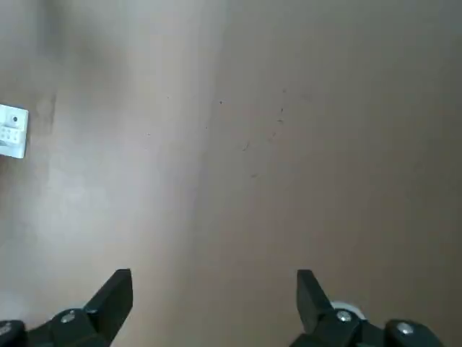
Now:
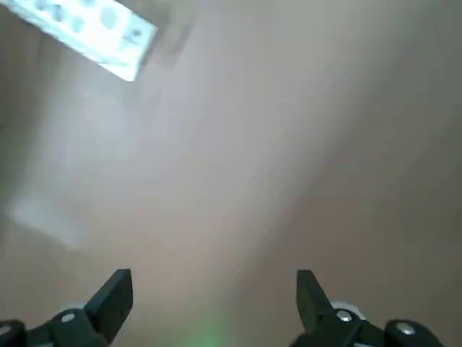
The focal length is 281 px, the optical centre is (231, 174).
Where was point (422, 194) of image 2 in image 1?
[285, 171]
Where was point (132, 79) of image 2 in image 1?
[21, 156]
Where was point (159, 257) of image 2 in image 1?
hidden
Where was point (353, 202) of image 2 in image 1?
[233, 196]
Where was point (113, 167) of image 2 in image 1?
[29, 234]
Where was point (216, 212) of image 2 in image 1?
[126, 244]
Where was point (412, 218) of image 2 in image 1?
[287, 194]
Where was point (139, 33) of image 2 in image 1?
[16, 118]
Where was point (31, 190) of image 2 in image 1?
out of view
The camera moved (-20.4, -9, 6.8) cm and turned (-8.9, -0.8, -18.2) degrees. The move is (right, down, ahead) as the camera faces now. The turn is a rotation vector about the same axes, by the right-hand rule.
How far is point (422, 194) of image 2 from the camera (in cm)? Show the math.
In image 1: (285, 171)
Lens distortion: small
Corrected for the turn = (285, 171) rotated by (8.9, 0.8, 18.2) degrees = (295, 146)
Parallax in x = 295 − 422 = -127 px
Pixels from centre = 295 − 231 = 64 px
Depth = (focal length × move right − pixels from centre × move ahead) / parallax = (281 × (-20.4) − 64 × 6.8) / (-127) = (-5732.4 − 435.2) / (-127) = -6167.6 / (-127) = 48.6 cm
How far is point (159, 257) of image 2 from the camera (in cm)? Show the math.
In image 1: hidden, so can't triangulate
Estimated depth ≈ 57.1 cm
